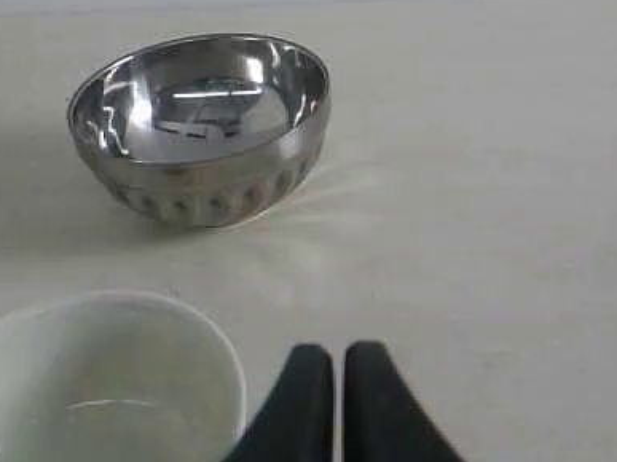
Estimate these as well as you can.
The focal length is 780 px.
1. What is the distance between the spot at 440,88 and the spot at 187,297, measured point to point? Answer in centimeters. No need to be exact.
25 centimeters
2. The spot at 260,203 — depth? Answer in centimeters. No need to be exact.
40 centimeters
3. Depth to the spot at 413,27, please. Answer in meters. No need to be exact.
0.61 meters
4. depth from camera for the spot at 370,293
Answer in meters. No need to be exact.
0.38 meters
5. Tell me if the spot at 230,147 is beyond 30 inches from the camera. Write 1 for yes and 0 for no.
0
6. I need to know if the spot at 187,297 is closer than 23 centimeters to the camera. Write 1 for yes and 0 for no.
0
